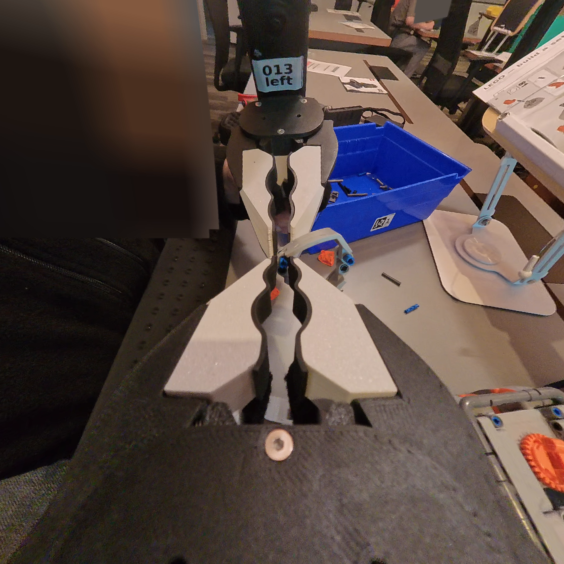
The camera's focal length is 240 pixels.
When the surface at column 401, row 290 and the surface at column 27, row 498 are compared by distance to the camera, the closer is the surface at column 401, row 290.
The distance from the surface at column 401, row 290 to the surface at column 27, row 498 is 119.3 cm.
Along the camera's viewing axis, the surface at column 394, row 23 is 290.4 cm out.
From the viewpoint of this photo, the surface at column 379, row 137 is 50.1 cm away.
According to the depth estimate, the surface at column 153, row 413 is 5.8 cm from the camera.
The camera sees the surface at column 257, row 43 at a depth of 16.7 cm.
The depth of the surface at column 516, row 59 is 73.1 cm.
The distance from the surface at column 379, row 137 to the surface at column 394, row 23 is 392.1 cm.
